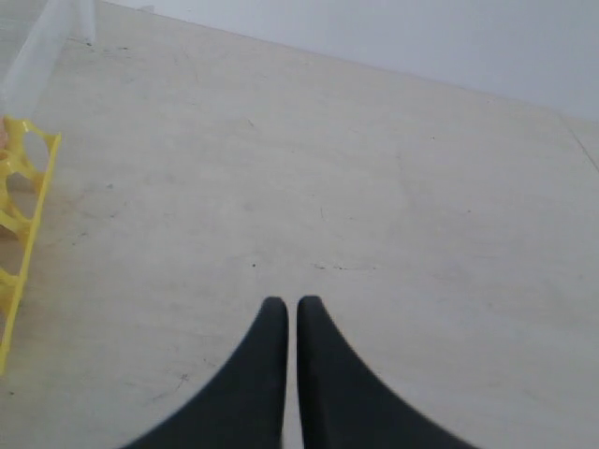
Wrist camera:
[request] Pixel (527, 362) — depth in centimetres? Round it. Digits only.
[reply] 33
[request] what depth is pixel (71, 219) at
Use centimetres. Round it. Digits only.
[reply] 33
[request] From the camera, how far is pixel (284, 140) in centimetres? Round it. Digits only.
[reply] 47
